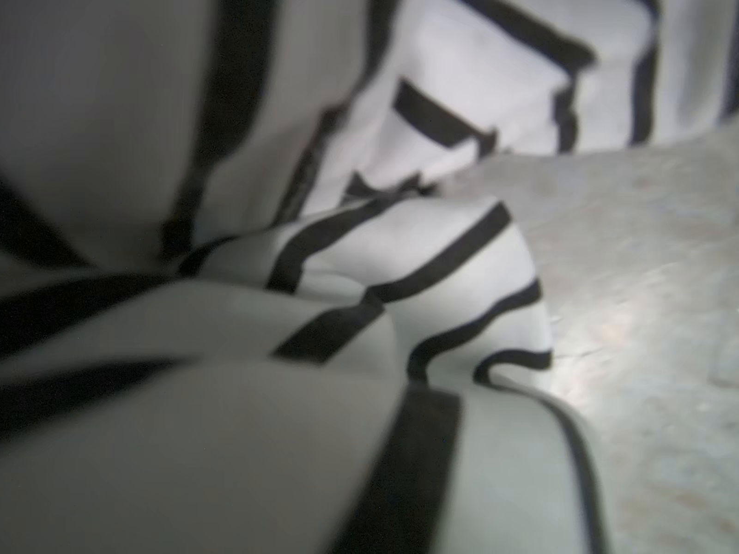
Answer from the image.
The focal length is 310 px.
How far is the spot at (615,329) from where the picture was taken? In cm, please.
It's roughly 10.0cm from the lens.
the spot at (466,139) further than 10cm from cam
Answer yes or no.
No
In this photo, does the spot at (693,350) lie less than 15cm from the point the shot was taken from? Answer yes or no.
Yes
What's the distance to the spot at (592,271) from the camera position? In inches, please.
I'd say 3.9in.
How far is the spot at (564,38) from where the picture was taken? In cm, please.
Depth: 7.1cm.
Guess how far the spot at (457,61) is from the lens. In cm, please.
I'd estimate 6.6cm.
